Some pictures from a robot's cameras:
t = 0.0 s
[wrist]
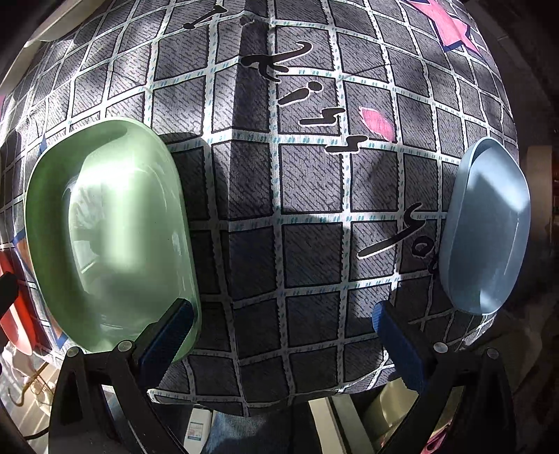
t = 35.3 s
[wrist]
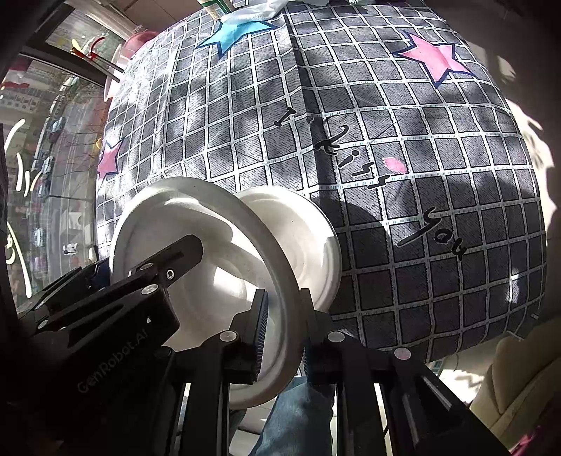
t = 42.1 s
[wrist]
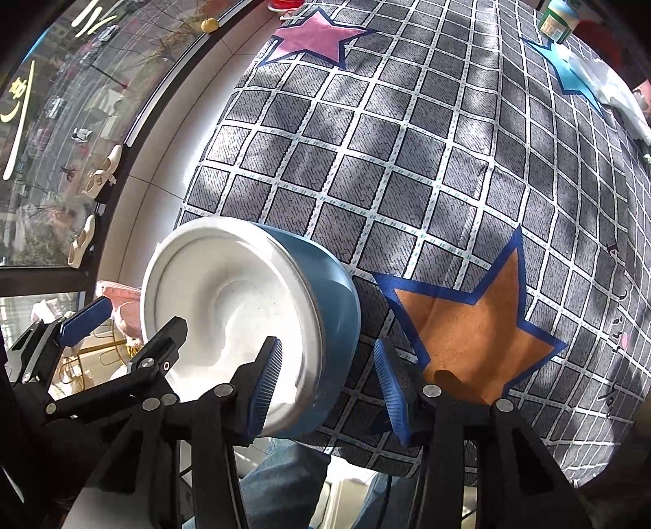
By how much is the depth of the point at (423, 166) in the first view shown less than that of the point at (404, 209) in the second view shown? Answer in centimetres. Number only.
7.6
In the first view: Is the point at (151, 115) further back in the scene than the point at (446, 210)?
No.
